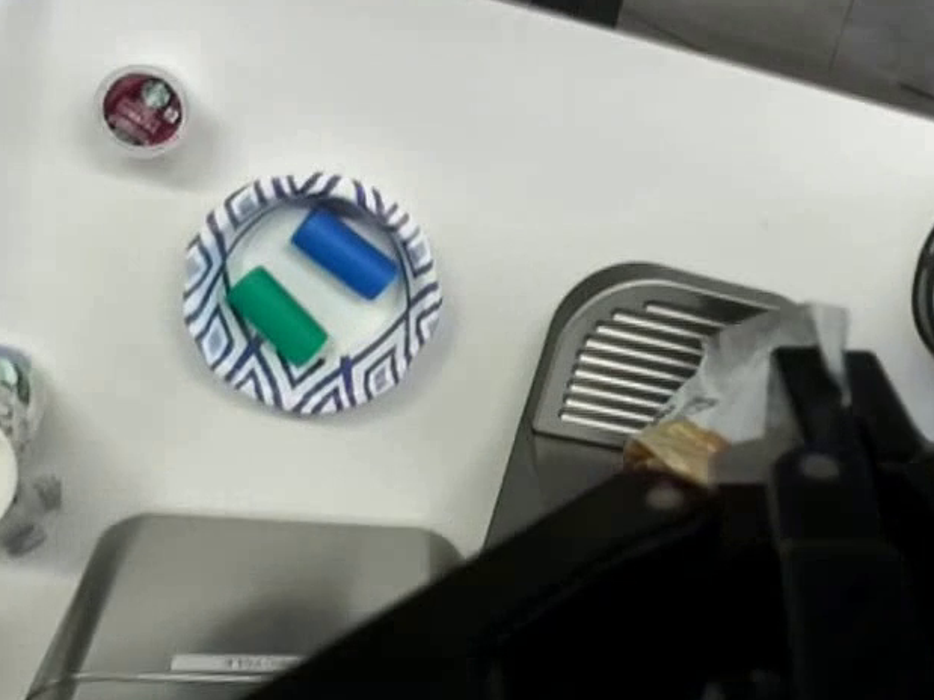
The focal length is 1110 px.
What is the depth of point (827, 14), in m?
1.618
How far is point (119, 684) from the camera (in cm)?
58.0
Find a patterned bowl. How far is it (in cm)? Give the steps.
Position in the image: (365, 358)
Endpoints: (205, 222), (411, 360)
Apparent size = √((411 - 205)² + (360 - 222)²) = 248 px
Real size ≈ 14.7 cm
Distance = focal length · real size / apparent size = 1110 · 14.7 / 248 = 65.8 cm
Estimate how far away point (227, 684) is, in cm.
59.3
